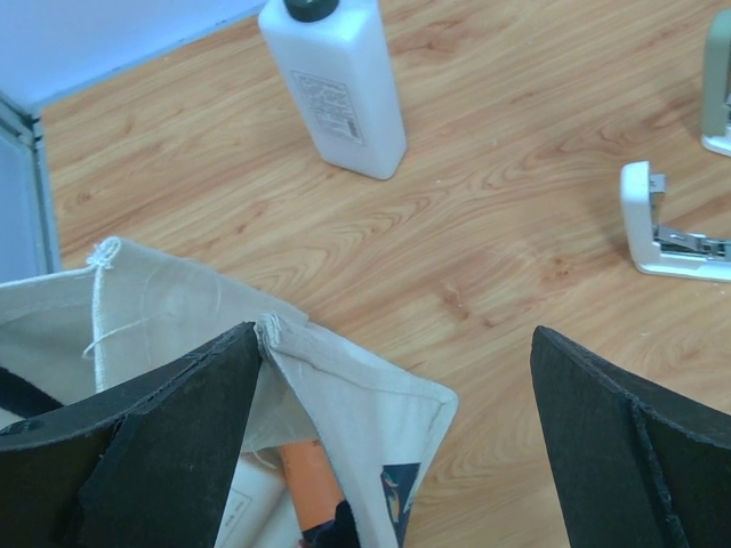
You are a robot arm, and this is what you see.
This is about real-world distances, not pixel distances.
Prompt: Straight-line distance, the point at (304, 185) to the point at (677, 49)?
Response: The distance from the point at (304, 185) to the point at (677, 49) is 38 centimetres.

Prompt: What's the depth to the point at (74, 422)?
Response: The point at (74, 422) has a depth from the camera of 8 centimetres.

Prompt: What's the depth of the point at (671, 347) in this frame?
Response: The point at (671, 347) is at a depth of 35 centimetres.

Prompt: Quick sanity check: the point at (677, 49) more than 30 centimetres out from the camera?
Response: yes

